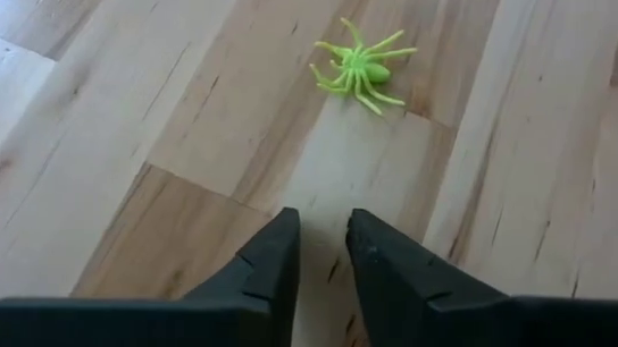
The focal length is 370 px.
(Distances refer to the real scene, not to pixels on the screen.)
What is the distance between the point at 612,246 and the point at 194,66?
14.2 centimetres

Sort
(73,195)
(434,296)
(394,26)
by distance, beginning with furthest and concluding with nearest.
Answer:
(394,26)
(73,195)
(434,296)

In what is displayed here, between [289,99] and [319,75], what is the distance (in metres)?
0.014

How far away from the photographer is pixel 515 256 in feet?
0.366

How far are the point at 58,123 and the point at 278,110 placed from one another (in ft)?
0.230

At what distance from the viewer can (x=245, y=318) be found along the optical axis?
1.39 inches

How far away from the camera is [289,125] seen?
4.62 inches

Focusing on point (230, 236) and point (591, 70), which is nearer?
point (230, 236)

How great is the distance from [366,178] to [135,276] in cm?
7.3

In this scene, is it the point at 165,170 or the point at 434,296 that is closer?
the point at 434,296

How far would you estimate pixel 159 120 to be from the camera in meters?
0.115

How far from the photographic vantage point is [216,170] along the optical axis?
112 millimetres

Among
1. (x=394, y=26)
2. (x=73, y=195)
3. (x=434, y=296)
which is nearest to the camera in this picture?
(x=434, y=296)

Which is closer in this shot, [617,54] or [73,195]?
[73,195]

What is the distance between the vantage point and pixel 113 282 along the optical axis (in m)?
0.102

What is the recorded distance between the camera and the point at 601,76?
12.9 cm

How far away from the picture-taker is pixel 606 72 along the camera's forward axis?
0.130 metres

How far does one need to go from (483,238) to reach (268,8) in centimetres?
10.4

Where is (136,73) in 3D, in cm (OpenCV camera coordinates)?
(-5.7, -3.3, 11.8)

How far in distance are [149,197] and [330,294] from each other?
0.198 feet

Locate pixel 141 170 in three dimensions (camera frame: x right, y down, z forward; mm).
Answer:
(-51, -1, 111)

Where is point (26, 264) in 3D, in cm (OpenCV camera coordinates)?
(-8.1, 2.6, 10.2)

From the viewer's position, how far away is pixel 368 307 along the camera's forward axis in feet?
0.289
